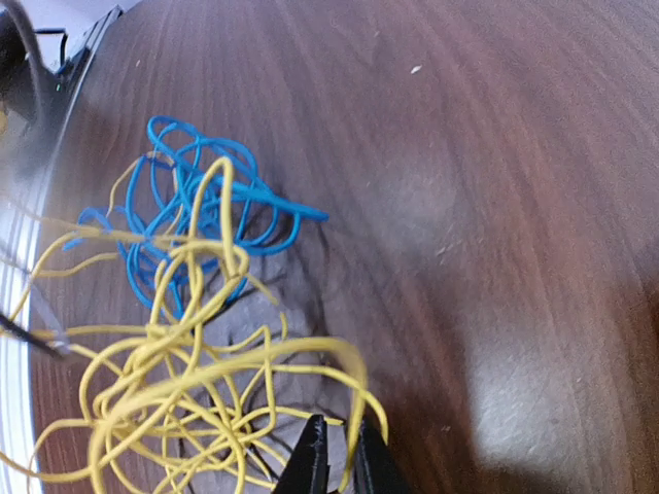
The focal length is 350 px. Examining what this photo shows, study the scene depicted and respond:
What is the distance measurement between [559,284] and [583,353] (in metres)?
0.024

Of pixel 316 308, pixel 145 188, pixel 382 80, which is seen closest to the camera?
pixel 316 308

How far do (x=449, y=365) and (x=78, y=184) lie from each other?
10.19 inches

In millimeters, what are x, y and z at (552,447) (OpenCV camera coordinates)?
(67, 62, 80)

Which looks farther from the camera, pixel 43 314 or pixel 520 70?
pixel 43 314

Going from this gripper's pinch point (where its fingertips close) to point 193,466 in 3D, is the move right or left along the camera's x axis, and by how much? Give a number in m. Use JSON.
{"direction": "left", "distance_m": 0.057}

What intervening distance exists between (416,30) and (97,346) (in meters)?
0.233

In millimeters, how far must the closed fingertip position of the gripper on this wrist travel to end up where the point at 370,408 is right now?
14

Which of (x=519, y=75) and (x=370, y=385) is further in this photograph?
(x=519, y=75)

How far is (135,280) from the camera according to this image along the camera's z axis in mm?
144

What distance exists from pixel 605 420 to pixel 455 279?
71 mm

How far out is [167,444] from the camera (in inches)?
4.61

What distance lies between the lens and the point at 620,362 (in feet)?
0.267

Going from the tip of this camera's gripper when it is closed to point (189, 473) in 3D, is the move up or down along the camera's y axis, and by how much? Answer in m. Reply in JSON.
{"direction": "down", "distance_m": 0.035}

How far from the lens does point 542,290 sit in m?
0.098

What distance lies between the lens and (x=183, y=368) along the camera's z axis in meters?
0.127

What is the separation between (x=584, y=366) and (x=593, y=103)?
107mm

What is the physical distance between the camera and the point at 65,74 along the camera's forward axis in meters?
0.306

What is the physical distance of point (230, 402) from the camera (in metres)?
0.116

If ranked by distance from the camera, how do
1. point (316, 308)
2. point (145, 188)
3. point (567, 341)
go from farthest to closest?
point (145, 188)
point (316, 308)
point (567, 341)

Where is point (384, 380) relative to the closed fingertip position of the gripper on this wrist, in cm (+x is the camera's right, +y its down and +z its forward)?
(1.4, -1.1, 1.3)

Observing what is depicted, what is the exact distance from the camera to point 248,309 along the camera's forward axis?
0.420 feet

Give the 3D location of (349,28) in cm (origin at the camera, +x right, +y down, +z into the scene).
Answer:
(0.8, -12.1, 17.0)

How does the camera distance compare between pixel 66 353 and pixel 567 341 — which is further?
pixel 66 353

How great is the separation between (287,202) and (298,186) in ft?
0.048

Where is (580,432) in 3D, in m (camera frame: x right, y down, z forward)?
(0.076, 0.058, 0.079)

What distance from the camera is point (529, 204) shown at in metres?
0.109
